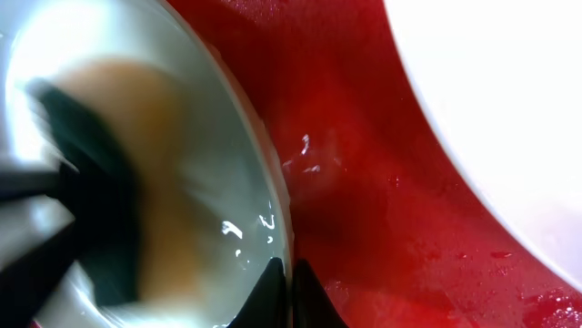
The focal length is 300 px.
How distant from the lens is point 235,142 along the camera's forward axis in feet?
0.316

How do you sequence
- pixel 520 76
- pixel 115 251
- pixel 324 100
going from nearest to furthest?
1. pixel 520 76
2. pixel 324 100
3. pixel 115 251

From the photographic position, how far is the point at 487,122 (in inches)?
2.79

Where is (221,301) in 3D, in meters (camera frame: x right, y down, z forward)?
(-0.025, 0.052, 0.111)

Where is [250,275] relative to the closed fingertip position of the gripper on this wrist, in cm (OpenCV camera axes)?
(-1.3, 0.5, 0.9)

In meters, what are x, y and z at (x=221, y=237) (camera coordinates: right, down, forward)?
(-0.024, 0.027, 0.105)

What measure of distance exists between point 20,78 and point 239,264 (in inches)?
4.58

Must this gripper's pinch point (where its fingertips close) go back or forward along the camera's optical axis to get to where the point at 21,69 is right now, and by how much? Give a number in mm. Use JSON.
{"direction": "forward", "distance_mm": 23}

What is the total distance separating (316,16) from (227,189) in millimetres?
60

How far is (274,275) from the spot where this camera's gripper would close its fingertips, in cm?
1.8

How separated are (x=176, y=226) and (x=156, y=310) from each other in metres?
0.038

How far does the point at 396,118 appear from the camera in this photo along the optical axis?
0.080 m

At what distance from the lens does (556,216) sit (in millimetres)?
69

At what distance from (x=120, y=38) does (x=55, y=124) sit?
0.132 feet

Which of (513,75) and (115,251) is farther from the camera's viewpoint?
(115,251)

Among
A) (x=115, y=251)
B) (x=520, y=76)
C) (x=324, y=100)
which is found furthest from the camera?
(x=115, y=251)

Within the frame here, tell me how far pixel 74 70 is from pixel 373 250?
12.0cm

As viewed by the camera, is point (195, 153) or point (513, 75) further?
point (195, 153)

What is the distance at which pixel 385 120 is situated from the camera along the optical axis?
0.081 meters

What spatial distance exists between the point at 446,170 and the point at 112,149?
4.28 inches

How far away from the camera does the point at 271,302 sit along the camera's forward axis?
6.4 centimetres

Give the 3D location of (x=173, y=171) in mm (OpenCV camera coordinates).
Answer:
(-41, 3, 105)

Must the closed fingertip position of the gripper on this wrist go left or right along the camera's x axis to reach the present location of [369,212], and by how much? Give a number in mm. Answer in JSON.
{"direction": "right", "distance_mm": 25}

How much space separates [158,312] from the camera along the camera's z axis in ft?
0.390

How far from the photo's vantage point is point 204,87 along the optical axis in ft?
0.313

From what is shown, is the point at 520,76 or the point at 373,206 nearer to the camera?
the point at 520,76

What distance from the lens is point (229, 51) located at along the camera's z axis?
9.5cm
